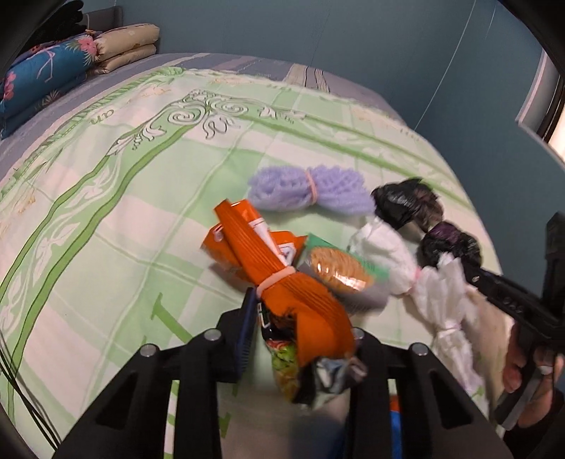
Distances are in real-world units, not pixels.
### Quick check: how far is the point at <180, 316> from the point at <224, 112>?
320mm

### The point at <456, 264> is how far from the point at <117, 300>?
275mm

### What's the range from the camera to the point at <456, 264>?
141mm

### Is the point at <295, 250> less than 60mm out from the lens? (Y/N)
N

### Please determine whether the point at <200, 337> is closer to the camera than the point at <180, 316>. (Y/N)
Y

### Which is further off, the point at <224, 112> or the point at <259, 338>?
the point at <224, 112>

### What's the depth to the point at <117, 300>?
123mm

